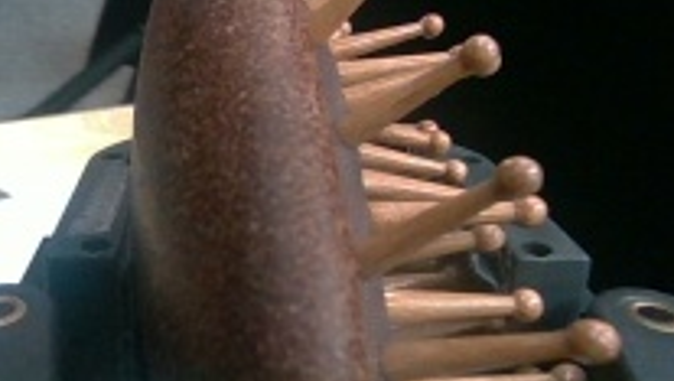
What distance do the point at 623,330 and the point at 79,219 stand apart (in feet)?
0.203

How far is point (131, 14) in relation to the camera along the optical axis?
1.466 m

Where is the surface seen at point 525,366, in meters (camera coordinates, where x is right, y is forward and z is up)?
(0.020, 0.080, -0.019)

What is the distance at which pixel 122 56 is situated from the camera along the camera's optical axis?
1.479 meters

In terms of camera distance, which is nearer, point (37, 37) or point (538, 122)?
point (538, 122)

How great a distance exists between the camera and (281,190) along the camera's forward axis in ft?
0.214

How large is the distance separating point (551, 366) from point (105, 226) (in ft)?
0.172

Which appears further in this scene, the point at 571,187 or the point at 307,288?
the point at 571,187

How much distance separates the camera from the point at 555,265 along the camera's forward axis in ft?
0.288

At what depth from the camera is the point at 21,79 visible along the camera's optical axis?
5.259 ft

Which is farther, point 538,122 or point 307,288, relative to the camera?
point 538,122

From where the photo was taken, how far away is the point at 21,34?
175.2cm

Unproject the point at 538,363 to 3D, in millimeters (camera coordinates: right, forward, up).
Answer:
(21, 79, -18)

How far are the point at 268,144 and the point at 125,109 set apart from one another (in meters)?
0.595

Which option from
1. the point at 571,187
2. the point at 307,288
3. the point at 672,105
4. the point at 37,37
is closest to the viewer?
the point at 307,288

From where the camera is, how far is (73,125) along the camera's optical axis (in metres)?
0.570

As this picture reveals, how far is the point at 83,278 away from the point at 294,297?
0.029 m

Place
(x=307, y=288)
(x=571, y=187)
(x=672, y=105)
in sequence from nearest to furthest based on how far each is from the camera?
(x=307, y=288) → (x=672, y=105) → (x=571, y=187)

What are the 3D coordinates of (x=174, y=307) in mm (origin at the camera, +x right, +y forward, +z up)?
(-16, 67, -11)

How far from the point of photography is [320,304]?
0.063 meters

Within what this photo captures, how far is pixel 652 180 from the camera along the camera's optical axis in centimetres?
108.8
